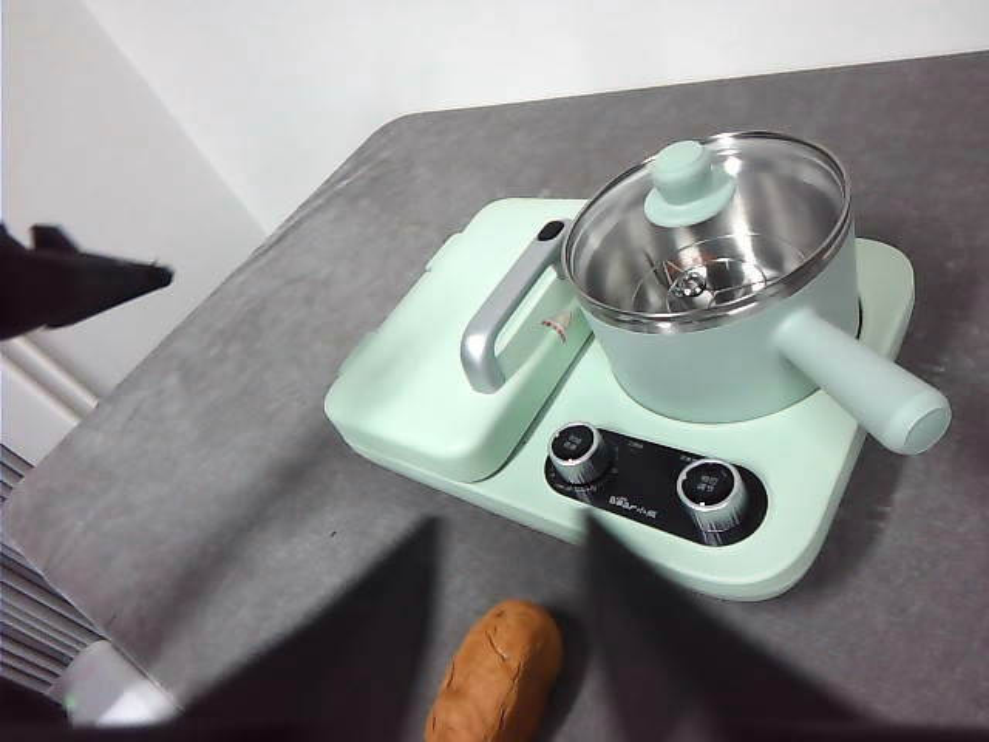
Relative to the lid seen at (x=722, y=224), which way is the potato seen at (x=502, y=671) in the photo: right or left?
left

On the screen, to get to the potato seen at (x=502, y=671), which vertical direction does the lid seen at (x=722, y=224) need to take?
down

